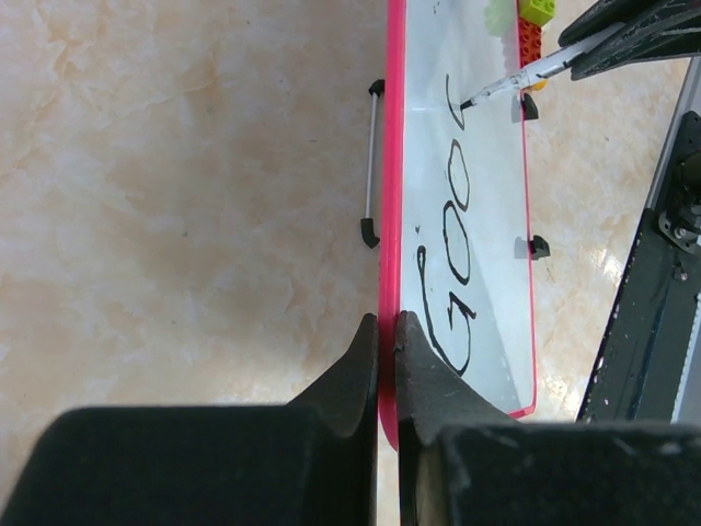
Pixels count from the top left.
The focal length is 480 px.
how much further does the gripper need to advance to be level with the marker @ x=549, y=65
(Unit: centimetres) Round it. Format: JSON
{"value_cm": 14}
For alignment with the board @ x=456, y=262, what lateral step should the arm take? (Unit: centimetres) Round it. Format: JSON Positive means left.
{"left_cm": -3}
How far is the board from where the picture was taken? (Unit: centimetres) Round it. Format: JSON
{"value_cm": 21}
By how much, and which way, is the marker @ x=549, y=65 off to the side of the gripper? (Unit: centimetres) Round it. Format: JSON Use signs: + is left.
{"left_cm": -8}
